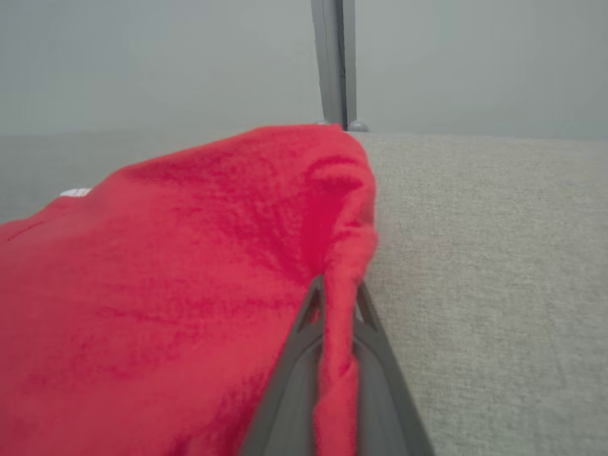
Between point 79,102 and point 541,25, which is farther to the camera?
point 79,102

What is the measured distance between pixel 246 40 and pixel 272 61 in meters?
0.052

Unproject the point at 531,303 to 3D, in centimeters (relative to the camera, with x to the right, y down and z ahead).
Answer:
(9.6, 3.2, 12.2)

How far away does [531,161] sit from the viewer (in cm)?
21.2

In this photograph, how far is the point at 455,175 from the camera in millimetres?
206

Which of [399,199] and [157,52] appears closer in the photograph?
[399,199]

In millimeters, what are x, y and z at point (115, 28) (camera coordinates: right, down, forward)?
(-345, -366, 619)

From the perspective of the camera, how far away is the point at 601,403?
8.9 centimetres

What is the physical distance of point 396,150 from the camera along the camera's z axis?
0.244 metres

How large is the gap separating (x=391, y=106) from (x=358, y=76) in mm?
76

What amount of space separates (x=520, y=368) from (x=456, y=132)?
532 mm

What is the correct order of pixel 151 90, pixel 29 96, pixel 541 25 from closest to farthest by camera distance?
pixel 541 25 → pixel 151 90 → pixel 29 96

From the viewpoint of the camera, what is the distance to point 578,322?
11.2cm

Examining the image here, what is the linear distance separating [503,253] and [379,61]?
471 mm

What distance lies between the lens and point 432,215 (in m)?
0.173

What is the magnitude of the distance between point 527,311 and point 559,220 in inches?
2.93

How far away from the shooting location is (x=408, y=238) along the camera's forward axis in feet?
0.526

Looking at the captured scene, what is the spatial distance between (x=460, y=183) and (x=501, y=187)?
0.081 feet

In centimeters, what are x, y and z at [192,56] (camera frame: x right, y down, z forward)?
(-20.2, -31.3, 61.0)

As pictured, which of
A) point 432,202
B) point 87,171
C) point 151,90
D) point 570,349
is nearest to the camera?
point 570,349

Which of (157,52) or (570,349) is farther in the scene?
(157,52)

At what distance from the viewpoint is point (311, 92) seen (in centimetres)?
58.8

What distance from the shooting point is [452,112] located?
0.530 metres
